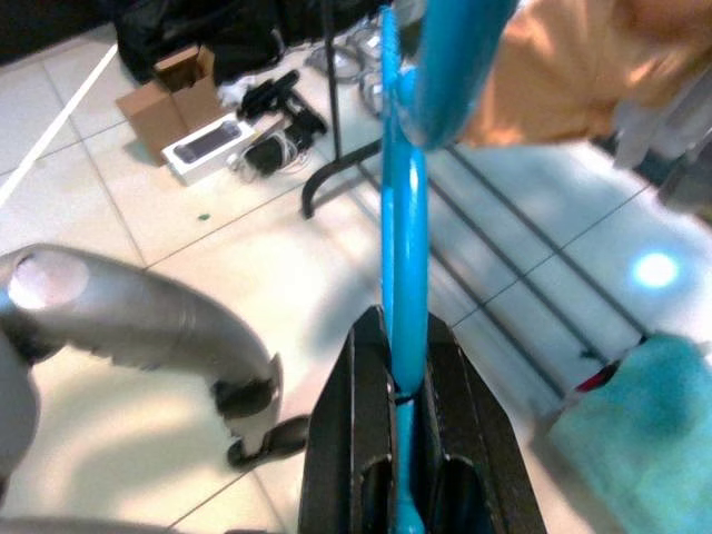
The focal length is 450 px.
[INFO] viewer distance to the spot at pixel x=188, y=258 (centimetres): 110.2
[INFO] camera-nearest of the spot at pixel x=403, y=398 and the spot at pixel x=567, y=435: spot at pixel x=403, y=398
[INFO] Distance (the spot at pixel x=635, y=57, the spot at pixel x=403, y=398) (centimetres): 37.5
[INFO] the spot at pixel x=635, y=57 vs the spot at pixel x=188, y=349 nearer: spot at pixel x=635, y=57
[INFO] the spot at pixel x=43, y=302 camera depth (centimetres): 38.2
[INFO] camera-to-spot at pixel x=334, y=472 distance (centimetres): 6.3
